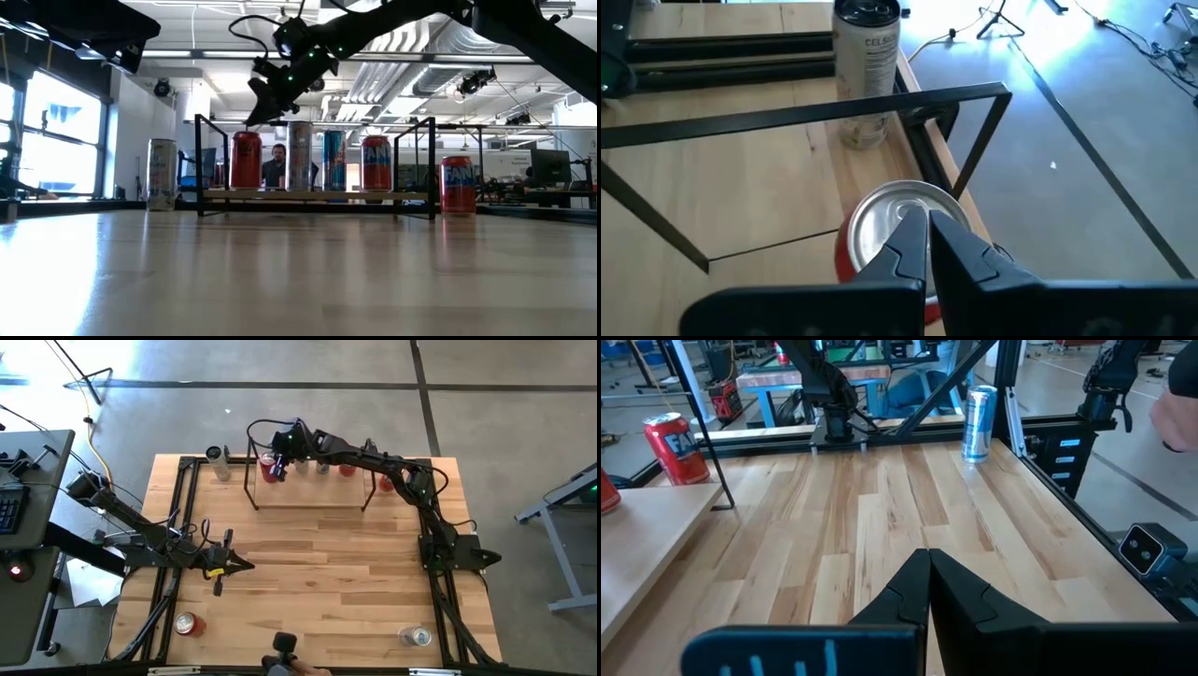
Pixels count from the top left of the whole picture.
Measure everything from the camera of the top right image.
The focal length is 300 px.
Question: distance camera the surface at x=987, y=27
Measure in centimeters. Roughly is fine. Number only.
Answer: 209

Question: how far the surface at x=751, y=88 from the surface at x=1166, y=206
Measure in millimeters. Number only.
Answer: 1907

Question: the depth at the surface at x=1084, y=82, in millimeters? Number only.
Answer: 1980

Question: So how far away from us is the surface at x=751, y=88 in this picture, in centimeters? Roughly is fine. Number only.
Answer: 38

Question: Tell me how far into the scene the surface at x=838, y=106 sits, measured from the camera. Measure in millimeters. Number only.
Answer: 144

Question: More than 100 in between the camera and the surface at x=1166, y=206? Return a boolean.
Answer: False

